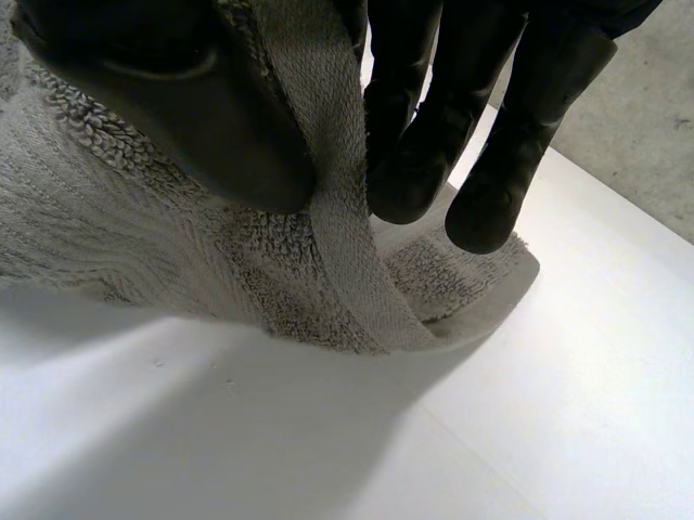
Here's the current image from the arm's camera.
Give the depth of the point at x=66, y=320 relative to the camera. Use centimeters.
14.4 cm
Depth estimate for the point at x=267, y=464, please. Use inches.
5.5 in
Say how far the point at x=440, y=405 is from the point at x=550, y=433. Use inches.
2.4 in
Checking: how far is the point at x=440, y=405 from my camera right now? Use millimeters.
184 mm
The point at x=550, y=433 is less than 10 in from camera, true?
yes
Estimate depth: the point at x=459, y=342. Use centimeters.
21.3 cm
